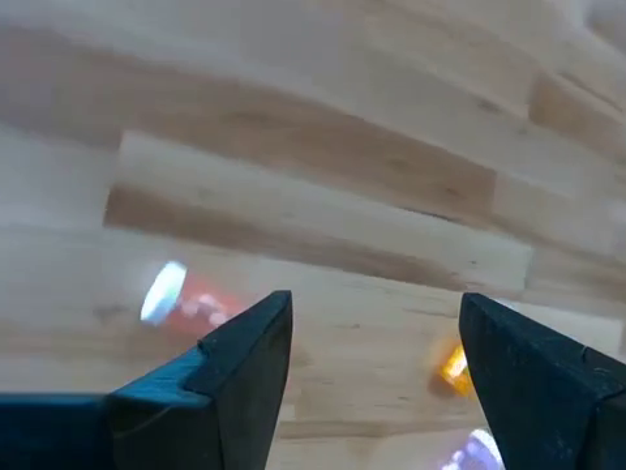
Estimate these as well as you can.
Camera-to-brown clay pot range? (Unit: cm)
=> not in the image
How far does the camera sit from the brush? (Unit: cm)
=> not in frame
Find the pink bottle. Give the pixel, then the depth in cm.
=> column 187, row 300, 21.2cm
